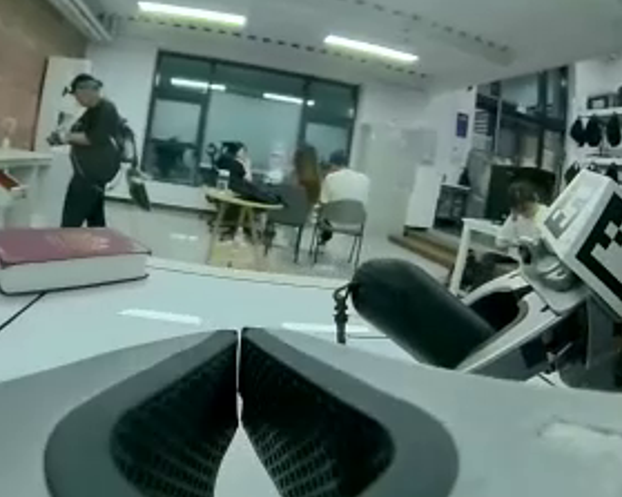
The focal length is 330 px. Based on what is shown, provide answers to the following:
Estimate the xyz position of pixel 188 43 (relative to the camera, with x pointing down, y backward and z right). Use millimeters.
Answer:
(-2865, -3925, -1676)

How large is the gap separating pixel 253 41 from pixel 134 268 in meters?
4.785

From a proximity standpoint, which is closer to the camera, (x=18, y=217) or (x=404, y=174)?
(x=18, y=217)

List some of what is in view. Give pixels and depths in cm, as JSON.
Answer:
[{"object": "case", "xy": [415, 310], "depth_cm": 25.1}]

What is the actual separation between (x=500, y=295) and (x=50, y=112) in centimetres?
423.4

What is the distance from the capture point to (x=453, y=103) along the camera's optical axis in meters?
5.206

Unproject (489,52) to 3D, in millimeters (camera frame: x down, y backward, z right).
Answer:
(-2280, -3633, 2350)

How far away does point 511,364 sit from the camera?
0.227 metres

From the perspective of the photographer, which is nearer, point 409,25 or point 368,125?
point 409,25

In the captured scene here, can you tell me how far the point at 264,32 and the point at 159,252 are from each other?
3267 millimetres

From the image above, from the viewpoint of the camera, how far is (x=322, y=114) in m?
4.752

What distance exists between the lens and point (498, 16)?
112.63 inches

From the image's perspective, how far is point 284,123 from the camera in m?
4.638

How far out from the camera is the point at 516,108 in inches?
207.99

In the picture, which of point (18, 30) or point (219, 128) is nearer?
point (18, 30)

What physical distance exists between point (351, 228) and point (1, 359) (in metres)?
3.253

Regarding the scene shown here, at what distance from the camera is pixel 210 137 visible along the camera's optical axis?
4398mm

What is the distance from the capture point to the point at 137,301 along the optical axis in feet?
1.402
